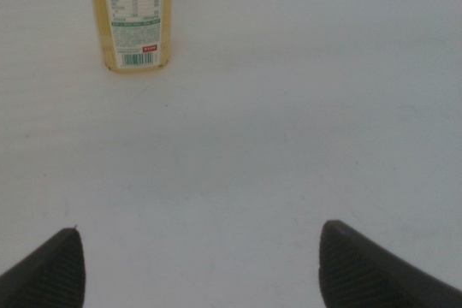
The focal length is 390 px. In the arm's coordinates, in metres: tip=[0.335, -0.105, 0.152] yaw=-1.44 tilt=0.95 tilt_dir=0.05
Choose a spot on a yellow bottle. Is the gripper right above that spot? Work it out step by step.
Yellow bottle: at (133, 35)
Spot straight below the gripper: below the picture
Offset right in the picture ≈ -0.033 m
Offset up in the picture ≈ 0.198 m
Picture right, in the arm's axes = (cos(yaw), sin(yaw)) = (cos(-1.44), sin(-1.44)) = (0.130, -0.991)
Picture up, in the arm's axes = (-sin(yaw), cos(yaw)) = (0.991, 0.130)
Move = offset right · picture right + offset up · picture up = -0.033 · (0.130, -0.991) + 0.198 · (0.991, 0.130) = (0.192, 0.058) m
New position = tip + move = (0.335, -0.105) + (0.192, 0.058) = (0.527, -0.047) m
Length of the move = √(0.192² + 0.058²) = 0.201 m
Lined up (within 0.02 m)? 0.201 ≥ 0.02, so no
